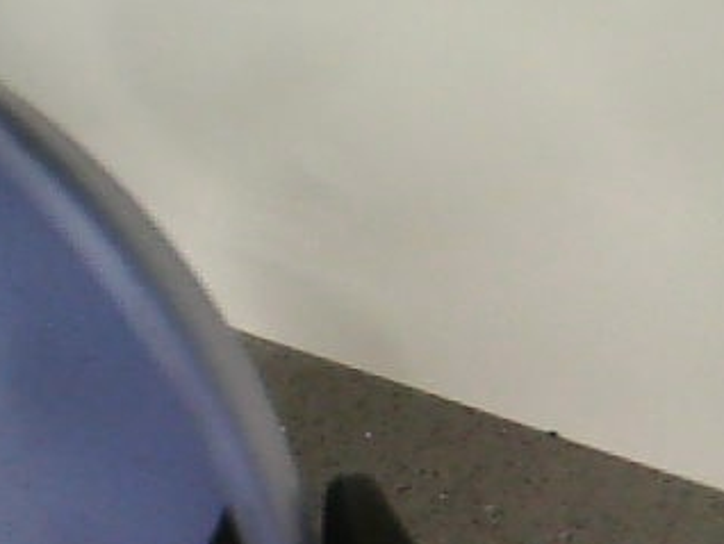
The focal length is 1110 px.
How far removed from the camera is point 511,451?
18.03 inches

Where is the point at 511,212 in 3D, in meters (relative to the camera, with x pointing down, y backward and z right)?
(-0.020, -0.379, 0.050)

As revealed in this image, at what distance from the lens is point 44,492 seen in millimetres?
147

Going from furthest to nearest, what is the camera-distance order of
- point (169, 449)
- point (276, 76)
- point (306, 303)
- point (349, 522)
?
1. point (306, 303)
2. point (276, 76)
3. point (169, 449)
4. point (349, 522)

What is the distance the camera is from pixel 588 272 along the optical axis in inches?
15.78

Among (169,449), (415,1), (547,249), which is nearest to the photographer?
(169,449)

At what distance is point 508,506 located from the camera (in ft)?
1.46

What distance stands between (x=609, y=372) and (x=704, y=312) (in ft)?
0.17

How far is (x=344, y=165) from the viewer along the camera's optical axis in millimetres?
369

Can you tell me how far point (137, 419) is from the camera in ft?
0.46

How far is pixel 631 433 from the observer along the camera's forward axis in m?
0.48

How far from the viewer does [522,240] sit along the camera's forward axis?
1.281 feet

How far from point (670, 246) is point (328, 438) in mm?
147

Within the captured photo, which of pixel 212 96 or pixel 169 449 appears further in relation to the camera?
pixel 212 96

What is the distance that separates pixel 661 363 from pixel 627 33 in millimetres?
169

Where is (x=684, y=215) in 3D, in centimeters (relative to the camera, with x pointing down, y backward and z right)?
(-1.9, -37.2, 10.5)

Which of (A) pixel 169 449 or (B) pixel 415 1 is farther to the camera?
(B) pixel 415 1

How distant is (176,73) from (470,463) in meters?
0.20

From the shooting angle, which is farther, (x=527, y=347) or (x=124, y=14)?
(x=527, y=347)

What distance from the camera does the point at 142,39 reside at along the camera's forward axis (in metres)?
0.34

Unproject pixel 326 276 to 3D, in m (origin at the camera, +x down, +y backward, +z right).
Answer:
(0.002, -0.418, -0.013)

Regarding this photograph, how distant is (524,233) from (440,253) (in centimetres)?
3.2

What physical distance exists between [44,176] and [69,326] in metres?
0.03
